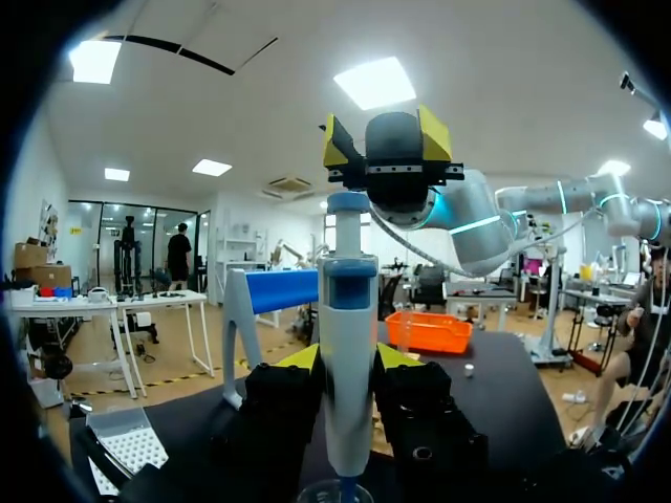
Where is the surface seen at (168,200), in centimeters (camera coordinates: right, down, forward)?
(-441.3, -153.4, 403.2)

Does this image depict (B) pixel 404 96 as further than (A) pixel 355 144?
No

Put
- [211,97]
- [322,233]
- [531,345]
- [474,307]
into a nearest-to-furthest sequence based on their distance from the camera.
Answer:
[211,97]
[531,345]
[474,307]
[322,233]

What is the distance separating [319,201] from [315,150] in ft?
8.190

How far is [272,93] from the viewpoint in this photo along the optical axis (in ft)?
5.298

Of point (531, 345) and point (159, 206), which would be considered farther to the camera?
point (159, 206)

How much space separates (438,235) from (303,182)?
339.4cm

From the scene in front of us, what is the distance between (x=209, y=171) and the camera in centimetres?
309.5

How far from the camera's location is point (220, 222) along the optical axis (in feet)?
14.026

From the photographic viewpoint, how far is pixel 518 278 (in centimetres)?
384.0

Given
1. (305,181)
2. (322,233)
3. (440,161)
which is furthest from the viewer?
(322,233)

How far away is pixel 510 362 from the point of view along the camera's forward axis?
1.567ft

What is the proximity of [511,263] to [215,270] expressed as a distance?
22.572 ft

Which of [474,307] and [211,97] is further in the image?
[474,307]

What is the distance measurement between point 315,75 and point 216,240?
3.949 m

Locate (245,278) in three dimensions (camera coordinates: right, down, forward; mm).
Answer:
(-153, 24, 313)

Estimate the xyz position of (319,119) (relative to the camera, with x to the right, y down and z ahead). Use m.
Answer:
(-0.317, -1.634, 2.160)

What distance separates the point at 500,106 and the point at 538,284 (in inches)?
132.92

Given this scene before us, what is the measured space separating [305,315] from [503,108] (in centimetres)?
370.3

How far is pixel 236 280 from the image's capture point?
29.9 centimetres

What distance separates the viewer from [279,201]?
529.8cm

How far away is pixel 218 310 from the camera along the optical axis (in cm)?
381.7

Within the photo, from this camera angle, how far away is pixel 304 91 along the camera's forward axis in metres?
1.645
